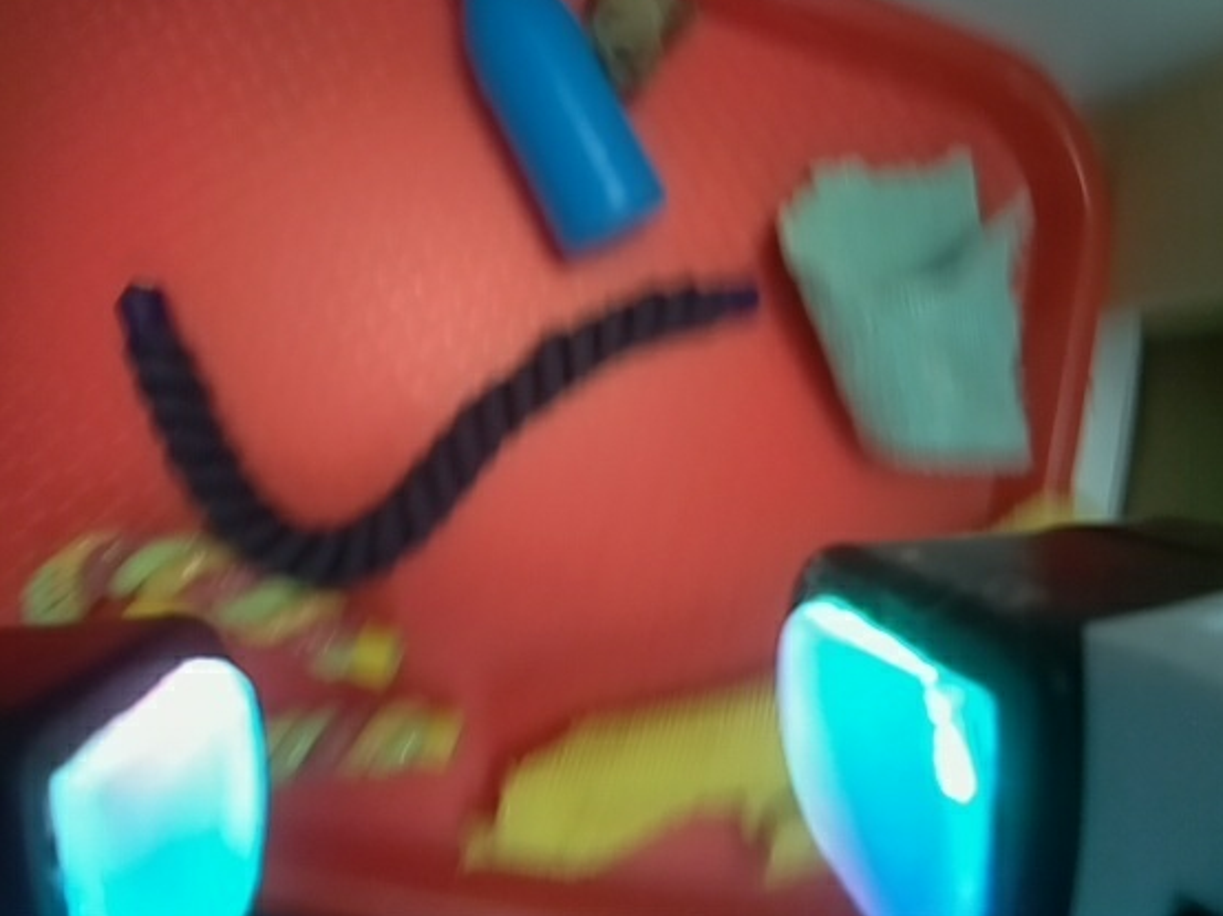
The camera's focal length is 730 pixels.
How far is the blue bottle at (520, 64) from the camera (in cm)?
20.0
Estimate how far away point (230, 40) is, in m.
0.207
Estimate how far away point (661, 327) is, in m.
0.212
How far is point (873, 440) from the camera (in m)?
0.215
